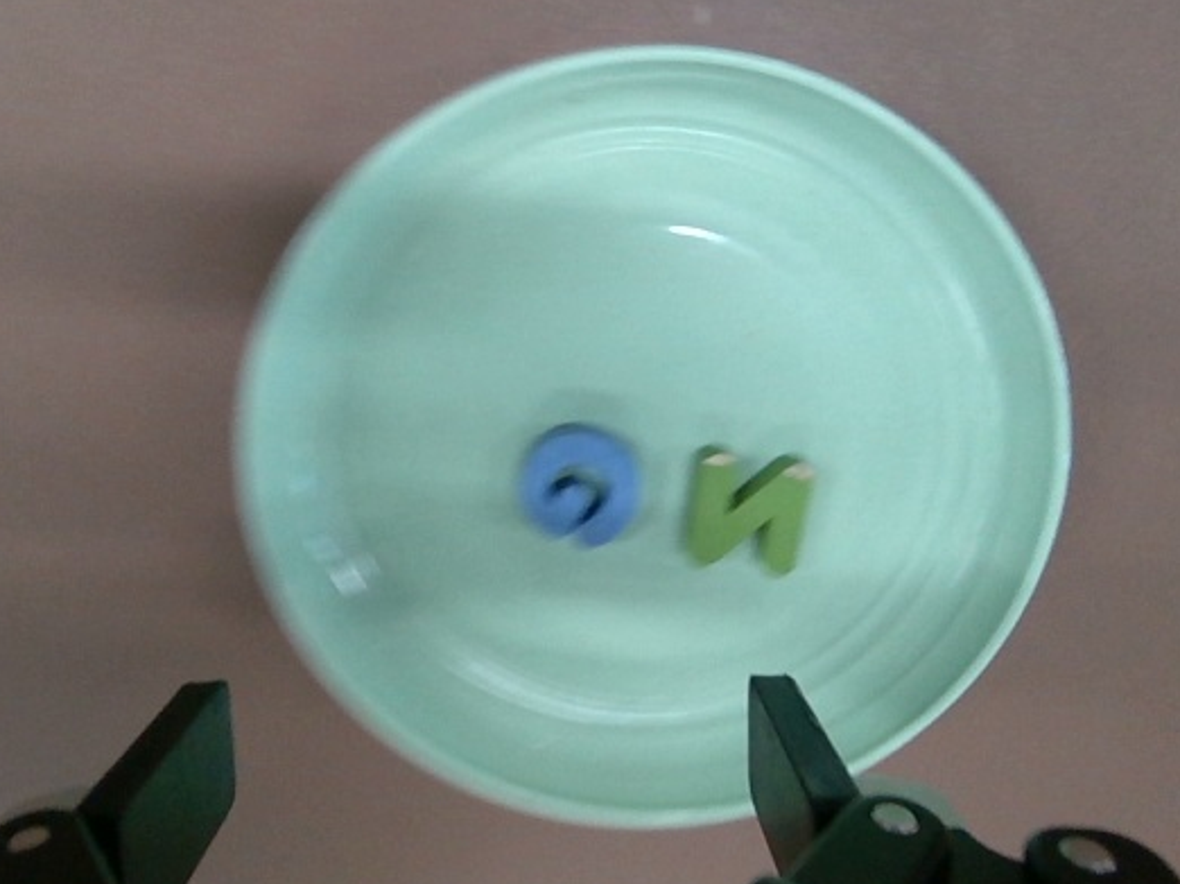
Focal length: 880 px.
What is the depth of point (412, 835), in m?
0.27
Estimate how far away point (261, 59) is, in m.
0.21
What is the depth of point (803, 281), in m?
0.21
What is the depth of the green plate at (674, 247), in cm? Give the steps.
Actual size ≈ 19.8 cm
Edges: (238, 437), (1068, 437)
Size in pixels = 1068 - 238 = 830 px
Distance from the camera = focal length * actual size / size in pixels = 880 * 19.8 / 830 = 21.0 cm
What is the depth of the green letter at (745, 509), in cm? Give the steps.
Actual size ≈ 2.9 cm
Edges: (689, 503), (804, 516)
Size in pixels = sqrt((804 - 689)^2 + (516 - 503)^2) = 116 px
Distance from the camera = focal length * actual size / size in pixels = 880 * 2.9 / 116 = 22.0 cm
